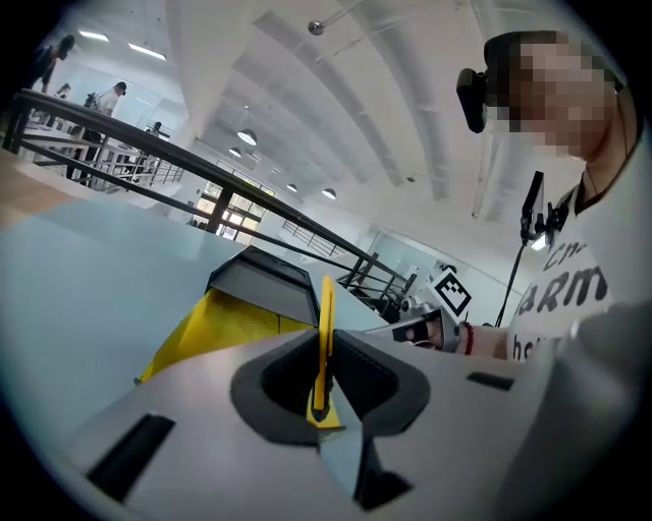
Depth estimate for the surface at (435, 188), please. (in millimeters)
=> I'd say 3464 mm.
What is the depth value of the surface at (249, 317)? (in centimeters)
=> About 25.6 cm.
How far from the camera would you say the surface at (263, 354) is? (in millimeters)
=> 65 mm.
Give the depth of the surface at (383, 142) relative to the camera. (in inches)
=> 119.0 in, roughly.
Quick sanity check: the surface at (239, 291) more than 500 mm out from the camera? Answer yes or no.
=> No
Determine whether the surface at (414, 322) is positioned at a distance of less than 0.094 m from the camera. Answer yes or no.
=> No
